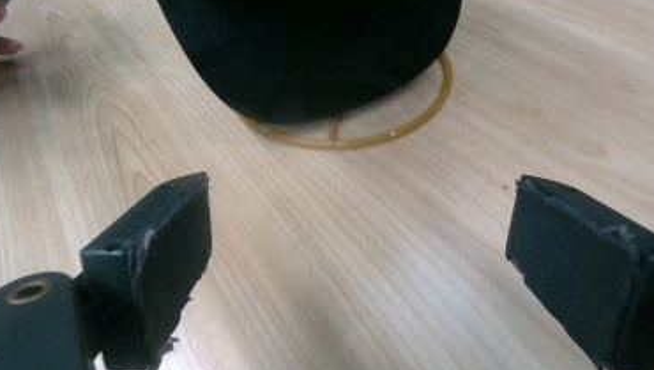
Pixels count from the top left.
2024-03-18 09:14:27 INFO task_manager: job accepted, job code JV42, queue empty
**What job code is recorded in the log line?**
JV42

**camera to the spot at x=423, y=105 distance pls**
25.5 cm.

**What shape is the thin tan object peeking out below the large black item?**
A curved, round hoop

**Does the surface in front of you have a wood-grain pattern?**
Yes, the surface has a visible wood-grain pattern.

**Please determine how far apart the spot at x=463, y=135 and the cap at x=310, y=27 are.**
11.1 cm.

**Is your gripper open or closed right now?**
Your gripper is open, with its two fingers spread apart.

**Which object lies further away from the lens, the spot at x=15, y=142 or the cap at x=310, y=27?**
The spot at x=15, y=142.

